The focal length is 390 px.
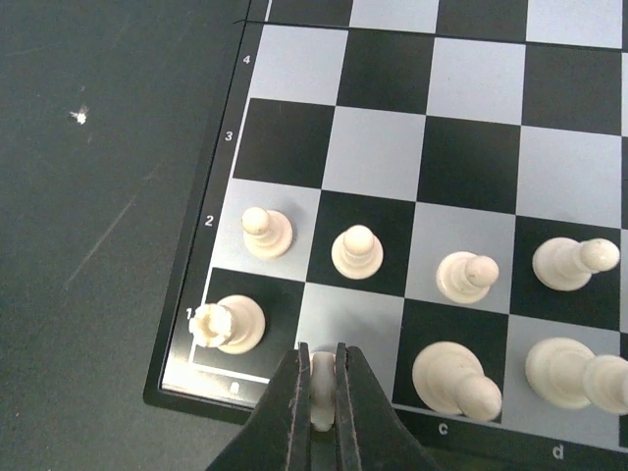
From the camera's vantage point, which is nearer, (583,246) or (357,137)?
(583,246)

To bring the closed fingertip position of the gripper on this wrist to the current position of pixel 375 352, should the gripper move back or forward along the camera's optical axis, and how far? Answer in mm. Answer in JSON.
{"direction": "forward", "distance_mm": 22}

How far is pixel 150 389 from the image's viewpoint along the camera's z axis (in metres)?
0.123

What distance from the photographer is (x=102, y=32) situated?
0.172 meters

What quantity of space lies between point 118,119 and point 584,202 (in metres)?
0.178

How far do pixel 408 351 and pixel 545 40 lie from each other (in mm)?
118

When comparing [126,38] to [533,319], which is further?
[126,38]

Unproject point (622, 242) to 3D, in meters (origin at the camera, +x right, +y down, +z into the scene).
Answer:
(0.097, 0.002, 0.117)

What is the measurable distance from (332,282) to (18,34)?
0.187m

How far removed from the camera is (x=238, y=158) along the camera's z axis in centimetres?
13.6

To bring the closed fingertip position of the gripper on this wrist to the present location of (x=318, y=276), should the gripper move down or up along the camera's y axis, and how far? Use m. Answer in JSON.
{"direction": "up", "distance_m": 0.021}

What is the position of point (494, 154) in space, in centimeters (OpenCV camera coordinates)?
(6.1, -2.7, 12.7)

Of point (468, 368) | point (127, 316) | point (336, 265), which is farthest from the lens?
point (127, 316)

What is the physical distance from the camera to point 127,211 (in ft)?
0.499

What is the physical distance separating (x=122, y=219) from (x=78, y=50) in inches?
3.35

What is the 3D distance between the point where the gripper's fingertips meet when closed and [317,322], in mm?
26

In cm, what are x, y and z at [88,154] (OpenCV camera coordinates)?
(-9.3, -3.4, 15.9)

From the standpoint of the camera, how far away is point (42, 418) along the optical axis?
13.8 centimetres

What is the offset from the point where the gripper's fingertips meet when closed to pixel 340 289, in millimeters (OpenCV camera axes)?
(7, -16, 27)

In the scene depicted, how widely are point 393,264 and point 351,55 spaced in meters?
0.078

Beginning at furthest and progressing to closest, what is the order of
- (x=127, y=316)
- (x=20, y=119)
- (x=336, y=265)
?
1. (x=20, y=119)
2. (x=127, y=316)
3. (x=336, y=265)

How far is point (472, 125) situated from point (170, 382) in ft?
0.430

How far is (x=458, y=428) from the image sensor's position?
0.364ft

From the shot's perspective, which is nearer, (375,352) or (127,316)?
(375,352)

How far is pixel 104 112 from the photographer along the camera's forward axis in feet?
0.534

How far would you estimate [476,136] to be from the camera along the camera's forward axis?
0.129m

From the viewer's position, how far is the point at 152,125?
0.159 meters
